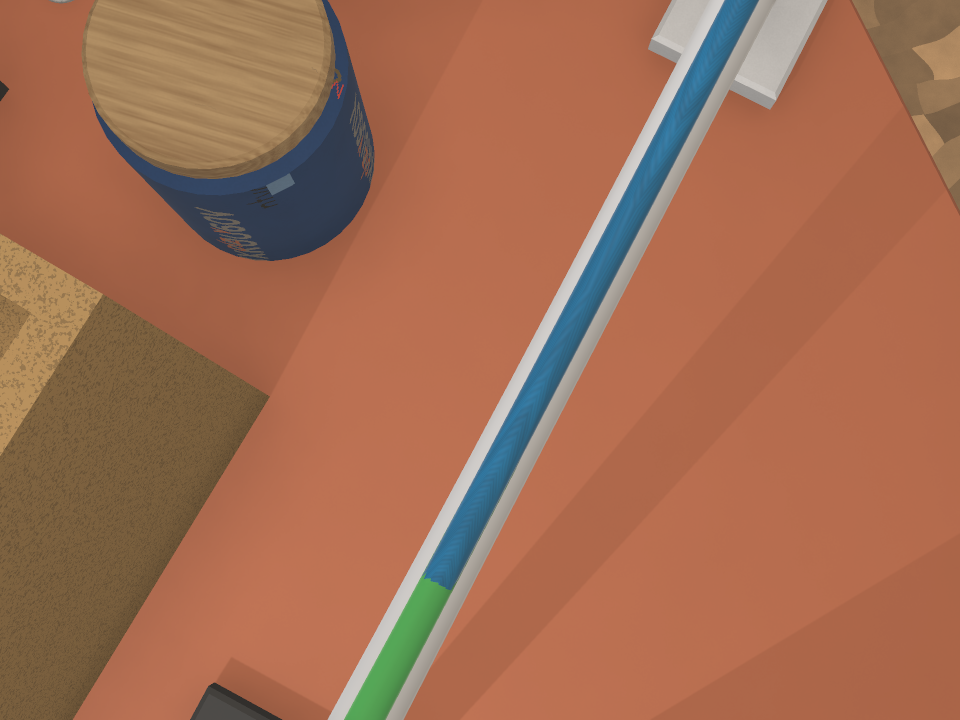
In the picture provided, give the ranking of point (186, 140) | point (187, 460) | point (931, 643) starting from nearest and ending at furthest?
point (186, 140)
point (187, 460)
point (931, 643)

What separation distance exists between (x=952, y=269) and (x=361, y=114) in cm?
25.1

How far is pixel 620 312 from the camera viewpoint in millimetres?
501

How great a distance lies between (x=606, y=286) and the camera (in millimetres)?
249

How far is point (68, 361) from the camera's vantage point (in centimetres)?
28.1

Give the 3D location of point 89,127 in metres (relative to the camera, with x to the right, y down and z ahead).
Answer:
(-0.165, -0.098, 0.512)

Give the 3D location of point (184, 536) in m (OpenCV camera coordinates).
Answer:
(-0.119, 0.071, 0.489)

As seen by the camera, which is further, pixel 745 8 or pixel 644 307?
pixel 644 307

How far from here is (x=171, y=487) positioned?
1.405 ft

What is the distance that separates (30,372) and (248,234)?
185 millimetres

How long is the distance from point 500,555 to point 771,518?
11.0cm

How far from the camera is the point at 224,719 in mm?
464

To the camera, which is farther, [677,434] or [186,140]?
[677,434]

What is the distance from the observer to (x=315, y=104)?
15.16 inches

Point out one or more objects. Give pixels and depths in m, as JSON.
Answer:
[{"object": "jar", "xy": [235, 116], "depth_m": 0.382}]

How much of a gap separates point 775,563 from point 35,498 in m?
0.296

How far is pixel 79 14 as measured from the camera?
519mm

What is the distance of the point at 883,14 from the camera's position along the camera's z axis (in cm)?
136.2
